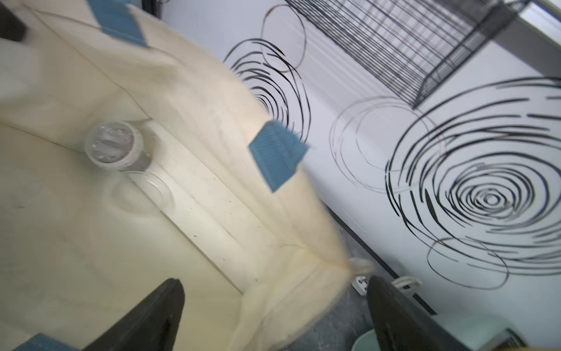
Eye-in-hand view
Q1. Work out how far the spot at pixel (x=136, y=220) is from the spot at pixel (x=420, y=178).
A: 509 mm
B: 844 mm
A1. A

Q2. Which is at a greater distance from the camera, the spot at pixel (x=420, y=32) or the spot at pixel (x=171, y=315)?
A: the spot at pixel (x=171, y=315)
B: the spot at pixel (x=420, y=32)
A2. B

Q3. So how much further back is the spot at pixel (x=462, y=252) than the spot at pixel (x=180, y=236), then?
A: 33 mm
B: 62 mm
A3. B

